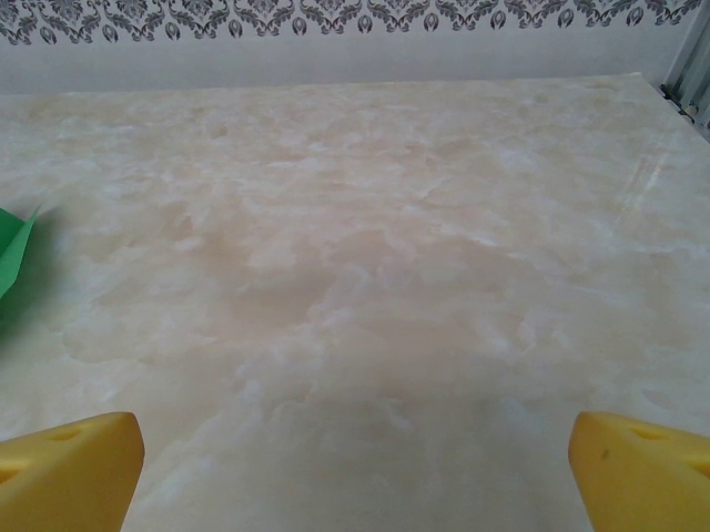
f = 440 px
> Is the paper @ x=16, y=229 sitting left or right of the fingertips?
left
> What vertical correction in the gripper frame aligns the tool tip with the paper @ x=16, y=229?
down by 2.2 centimetres
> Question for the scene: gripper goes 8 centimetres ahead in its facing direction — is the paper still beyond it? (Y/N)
Y
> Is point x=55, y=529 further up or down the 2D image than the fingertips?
down
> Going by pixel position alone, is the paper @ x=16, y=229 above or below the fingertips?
above
